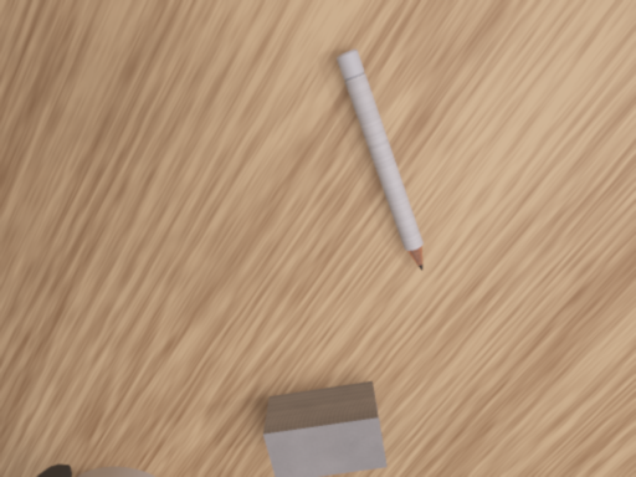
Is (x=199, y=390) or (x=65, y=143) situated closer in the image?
(x=65, y=143)

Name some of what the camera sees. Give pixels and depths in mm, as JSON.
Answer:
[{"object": "pen", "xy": [381, 153], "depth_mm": 236}, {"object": "block", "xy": [324, 431], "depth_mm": 267}]

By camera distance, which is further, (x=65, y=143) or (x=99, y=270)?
(x=99, y=270)

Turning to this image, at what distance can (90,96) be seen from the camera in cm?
23.8

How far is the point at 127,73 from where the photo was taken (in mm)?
235

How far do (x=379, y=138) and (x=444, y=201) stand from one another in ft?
0.170

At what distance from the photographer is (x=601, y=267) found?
0.267 meters

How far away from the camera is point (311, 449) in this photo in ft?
0.889

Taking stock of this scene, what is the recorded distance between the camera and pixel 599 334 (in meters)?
0.281

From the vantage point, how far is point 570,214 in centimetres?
25.7

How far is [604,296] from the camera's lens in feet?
0.895

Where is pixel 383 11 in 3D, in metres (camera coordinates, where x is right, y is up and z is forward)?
(0.031, 0.106, 0.224)

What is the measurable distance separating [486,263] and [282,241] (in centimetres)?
11.4

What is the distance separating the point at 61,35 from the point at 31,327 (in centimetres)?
16.6

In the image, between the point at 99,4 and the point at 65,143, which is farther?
the point at 65,143

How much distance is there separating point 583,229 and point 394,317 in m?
0.113

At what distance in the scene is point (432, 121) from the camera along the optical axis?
9.48 inches

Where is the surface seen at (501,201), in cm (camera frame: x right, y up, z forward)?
(9.8, 2.0, 25.5)
